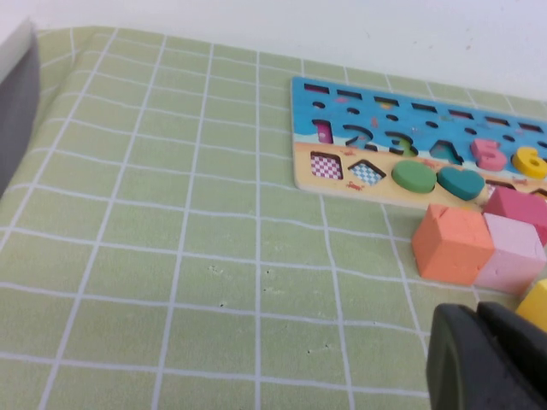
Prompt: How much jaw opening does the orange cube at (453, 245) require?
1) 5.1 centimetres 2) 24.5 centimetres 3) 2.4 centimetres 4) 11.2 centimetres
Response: 1

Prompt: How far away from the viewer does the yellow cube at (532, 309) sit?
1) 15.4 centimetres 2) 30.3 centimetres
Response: 2

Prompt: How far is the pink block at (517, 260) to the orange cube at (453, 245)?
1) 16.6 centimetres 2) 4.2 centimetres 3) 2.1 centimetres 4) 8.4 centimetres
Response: 2

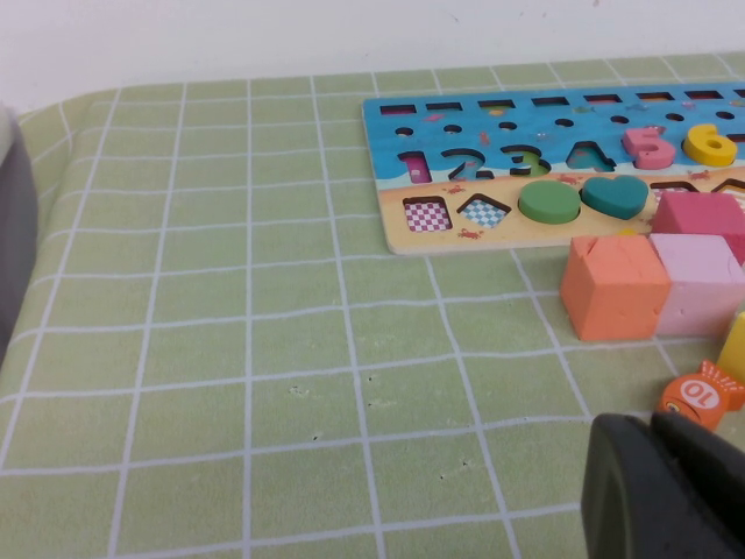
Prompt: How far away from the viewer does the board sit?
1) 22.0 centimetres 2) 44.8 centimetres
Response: 2

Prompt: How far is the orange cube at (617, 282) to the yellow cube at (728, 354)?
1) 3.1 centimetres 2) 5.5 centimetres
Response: 2

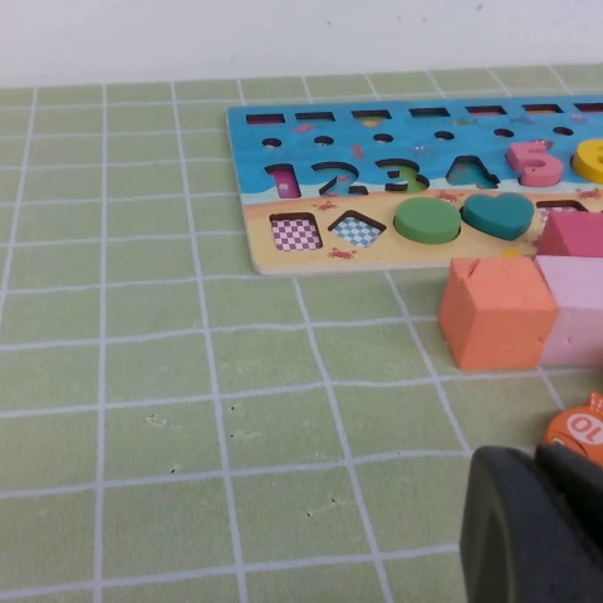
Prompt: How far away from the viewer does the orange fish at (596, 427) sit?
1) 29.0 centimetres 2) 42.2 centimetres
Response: 1

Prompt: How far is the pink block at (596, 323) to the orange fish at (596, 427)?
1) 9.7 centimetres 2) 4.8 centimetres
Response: 2

